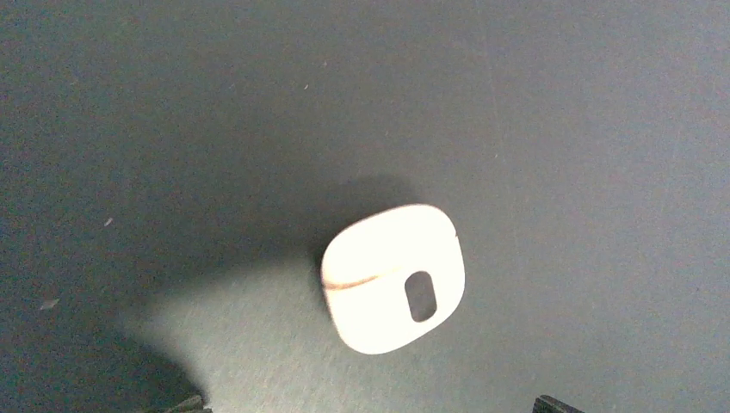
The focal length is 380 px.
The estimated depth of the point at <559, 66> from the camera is 18.8 cm.
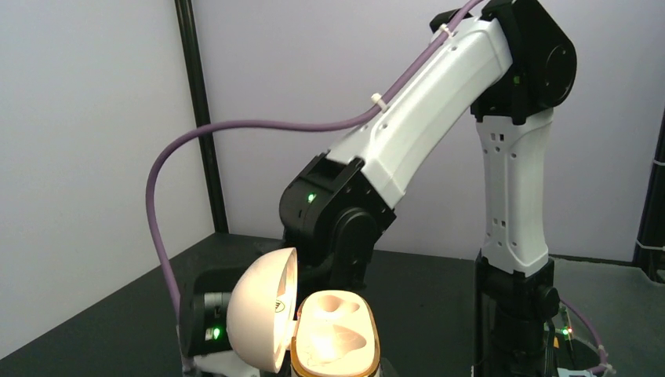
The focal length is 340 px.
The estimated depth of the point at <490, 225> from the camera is 41.7 cm.
